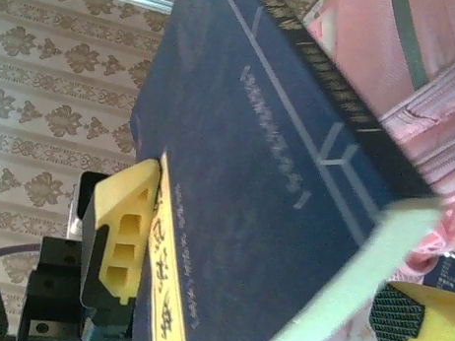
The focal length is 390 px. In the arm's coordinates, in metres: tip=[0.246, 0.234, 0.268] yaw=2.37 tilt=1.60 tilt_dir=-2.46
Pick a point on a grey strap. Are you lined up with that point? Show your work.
Grey strap: pixel (405, 26)
Spot straight below the gripper: (230, 312)
Offset right in the picture ≈ 0.104 m
Offset up in the picture ≈ 0.192 m
Picture right, in the arm's axes = (cos(yaw), sin(yaw)) = (cos(2.37), sin(2.37)) = (-0.717, 0.697)
Picture up, in the arm's axes = (-sin(yaw), cos(yaw)) = (-0.697, -0.717)
Move = offset right × picture right + offset up × picture up = 0.104 × (-0.717, 0.697) + 0.192 × (-0.697, -0.717) = (-0.208, -0.065) m
New position = tip + move = (0.246, 0.234) + (-0.208, -0.065) = (0.038, 0.169) m
Length of the move = √((-0.208)² + (-0.065)²) = 0.218 m
Lined up (within 0.02 m)? 0.218 ≥ 0.02, so no
